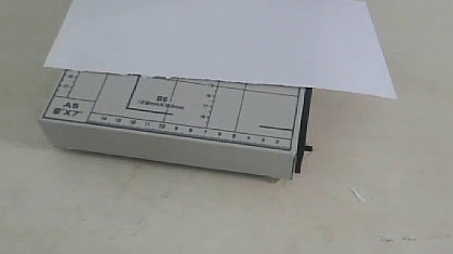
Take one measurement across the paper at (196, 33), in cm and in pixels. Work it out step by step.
True size ~ 25.0 cm
Endpoints: (64, 22), (381, 49)
Size in the image = sqrt((381 - 64)**2 + (49 - 22)**2) = 318 px
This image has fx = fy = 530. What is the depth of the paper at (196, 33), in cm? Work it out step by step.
Depth = focal length * true size / size in the image = 530 * 25.0 / 318 = 41.7 cm
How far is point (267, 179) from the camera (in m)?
0.394
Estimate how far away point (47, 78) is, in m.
0.437
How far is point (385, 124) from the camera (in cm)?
42.9
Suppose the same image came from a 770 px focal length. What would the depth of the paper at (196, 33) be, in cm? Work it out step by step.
Depth = focal length * true size / size in the image = 770 * 25.0 / 318 = 60.5 cm
